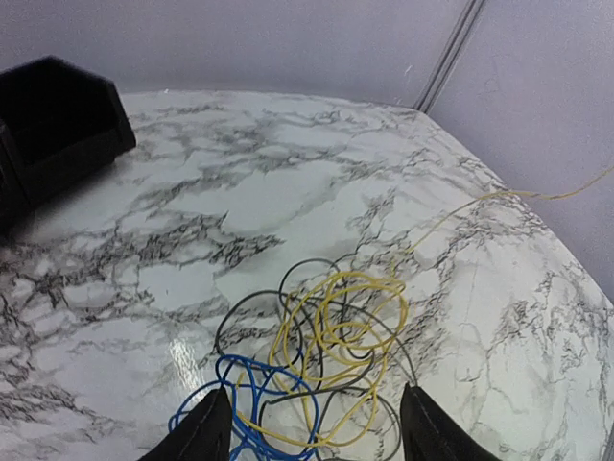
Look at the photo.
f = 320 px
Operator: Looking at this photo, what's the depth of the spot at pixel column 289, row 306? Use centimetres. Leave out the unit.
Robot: 23.7
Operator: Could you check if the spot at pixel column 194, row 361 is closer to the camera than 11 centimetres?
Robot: No.
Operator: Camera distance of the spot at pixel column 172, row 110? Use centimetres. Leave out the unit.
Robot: 38.3
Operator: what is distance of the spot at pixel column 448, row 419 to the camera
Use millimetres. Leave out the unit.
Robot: 69
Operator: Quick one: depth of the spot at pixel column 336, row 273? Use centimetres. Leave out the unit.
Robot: 27.5
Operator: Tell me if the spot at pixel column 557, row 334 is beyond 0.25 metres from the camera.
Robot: Yes.
